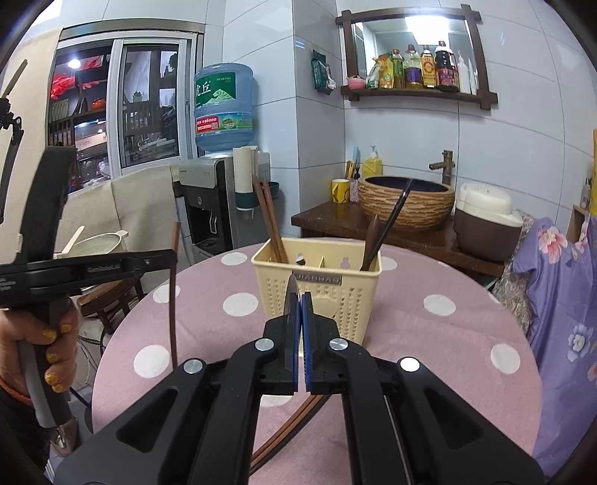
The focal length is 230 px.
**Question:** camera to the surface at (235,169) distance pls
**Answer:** Roughly 30.7 inches

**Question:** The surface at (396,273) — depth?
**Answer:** Roughly 19.2 inches

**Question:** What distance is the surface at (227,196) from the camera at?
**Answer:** Roughly 32.6 inches

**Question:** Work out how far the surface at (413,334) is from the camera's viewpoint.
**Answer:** Roughly 12.4 inches

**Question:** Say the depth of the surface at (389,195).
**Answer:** Roughly 26.2 inches

